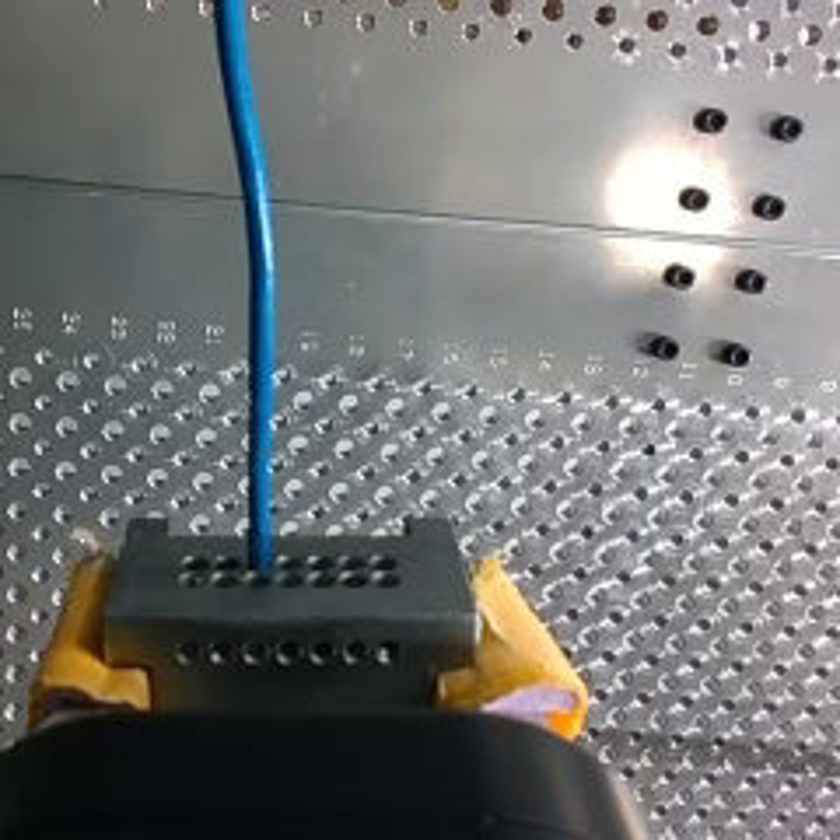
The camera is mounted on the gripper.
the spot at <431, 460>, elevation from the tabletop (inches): 0.0
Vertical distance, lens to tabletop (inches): 17.1
